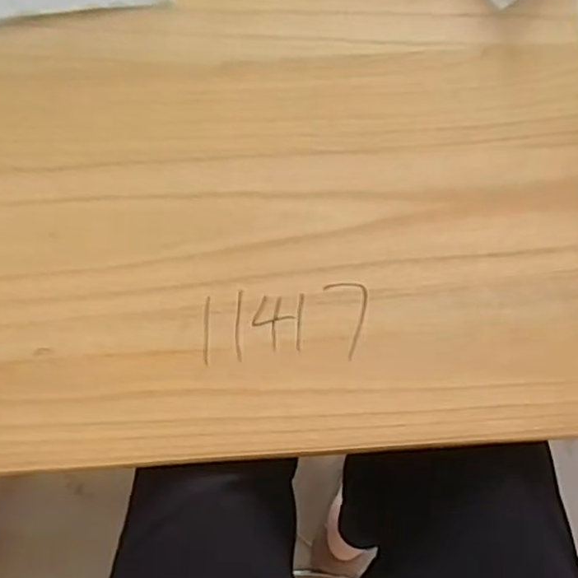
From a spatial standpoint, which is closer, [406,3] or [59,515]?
[406,3]

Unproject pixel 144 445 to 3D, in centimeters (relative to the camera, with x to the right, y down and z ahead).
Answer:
(-10.1, 11.1, 45.3)

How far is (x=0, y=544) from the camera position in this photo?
2.736ft

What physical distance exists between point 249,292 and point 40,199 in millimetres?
163

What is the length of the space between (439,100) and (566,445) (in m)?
0.587

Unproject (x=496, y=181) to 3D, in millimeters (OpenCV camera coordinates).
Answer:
(154, -75, 514)

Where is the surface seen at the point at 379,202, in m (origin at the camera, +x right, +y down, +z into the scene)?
(0.067, -0.058, 0.504)

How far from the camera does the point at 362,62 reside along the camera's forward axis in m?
0.540

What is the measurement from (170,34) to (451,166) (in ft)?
0.769

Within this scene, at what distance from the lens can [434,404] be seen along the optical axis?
459 mm

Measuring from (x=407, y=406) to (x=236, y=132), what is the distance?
0.239 meters

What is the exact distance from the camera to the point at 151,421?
0.454 meters

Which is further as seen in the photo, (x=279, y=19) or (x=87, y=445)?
(x=279, y=19)

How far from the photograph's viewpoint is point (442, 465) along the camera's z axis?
0.495 meters

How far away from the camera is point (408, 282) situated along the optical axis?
0.487 metres

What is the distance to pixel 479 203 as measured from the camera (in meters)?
0.507

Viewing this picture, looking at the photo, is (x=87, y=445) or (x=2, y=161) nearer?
(x=87, y=445)

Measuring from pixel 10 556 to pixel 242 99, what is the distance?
67.1cm

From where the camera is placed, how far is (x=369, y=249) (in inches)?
19.40

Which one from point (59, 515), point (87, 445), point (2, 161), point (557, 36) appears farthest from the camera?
point (59, 515)

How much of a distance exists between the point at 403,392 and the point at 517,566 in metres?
0.146

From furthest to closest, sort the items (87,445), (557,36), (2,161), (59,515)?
(59,515), (557,36), (2,161), (87,445)

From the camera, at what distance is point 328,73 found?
53.7cm
